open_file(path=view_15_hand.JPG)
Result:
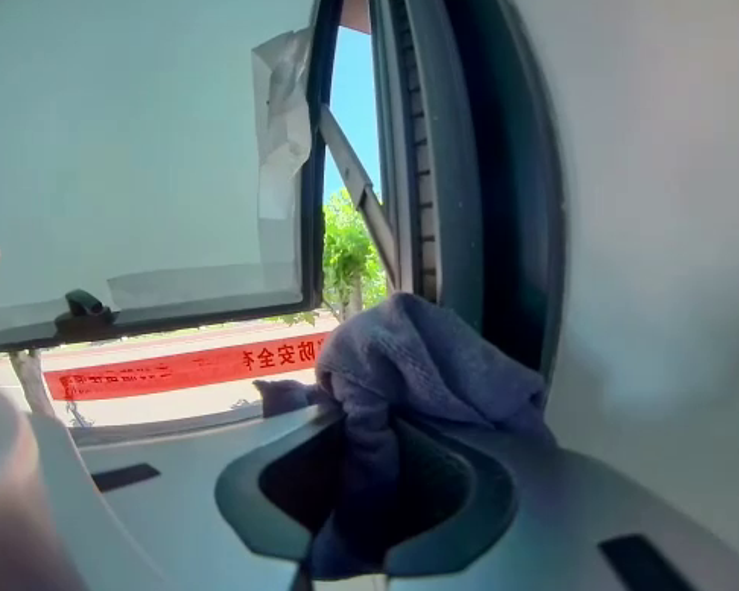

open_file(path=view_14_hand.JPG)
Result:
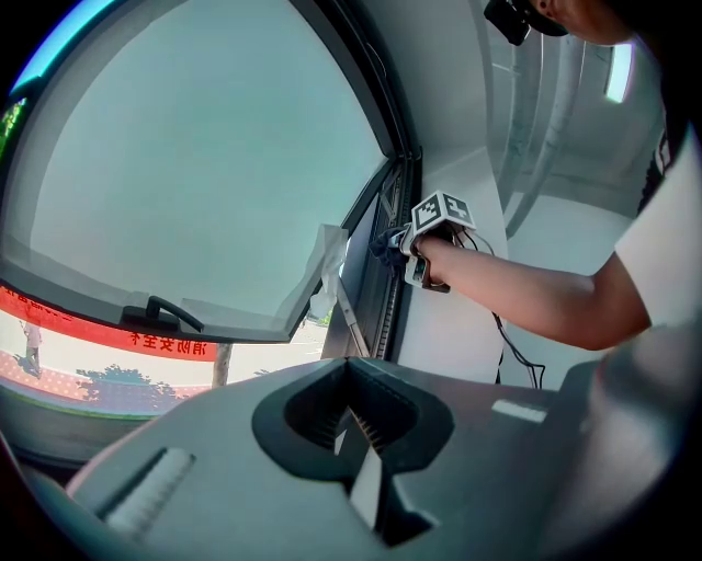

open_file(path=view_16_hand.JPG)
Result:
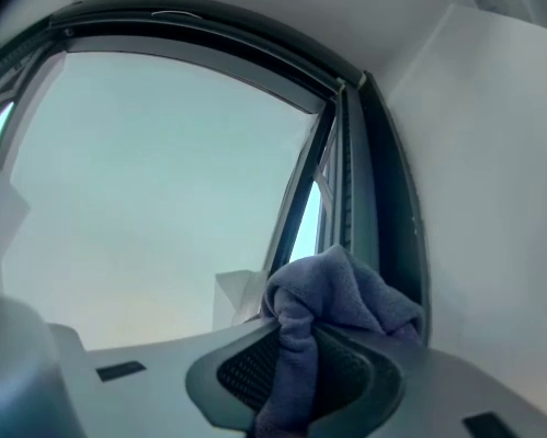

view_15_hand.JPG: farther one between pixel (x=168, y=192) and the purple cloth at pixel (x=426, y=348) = pixel (x=168, y=192)
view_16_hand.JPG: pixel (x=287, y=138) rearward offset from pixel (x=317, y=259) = 9 inches
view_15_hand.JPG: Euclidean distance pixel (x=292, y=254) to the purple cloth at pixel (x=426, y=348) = 12 inches
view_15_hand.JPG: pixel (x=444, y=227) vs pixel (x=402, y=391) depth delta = 1 inch
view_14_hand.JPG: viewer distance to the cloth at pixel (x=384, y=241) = 16 inches
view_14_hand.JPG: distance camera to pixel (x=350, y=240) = 25 inches
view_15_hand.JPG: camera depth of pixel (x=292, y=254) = 14 inches
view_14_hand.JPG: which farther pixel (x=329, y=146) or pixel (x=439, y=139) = pixel (x=439, y=139)
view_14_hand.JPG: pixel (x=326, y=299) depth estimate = 18 inches
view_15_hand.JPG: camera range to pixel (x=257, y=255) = 13 inches
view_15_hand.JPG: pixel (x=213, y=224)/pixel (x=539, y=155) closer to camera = pixel (x=539, y=155)
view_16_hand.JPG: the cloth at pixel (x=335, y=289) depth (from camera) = 3 inches
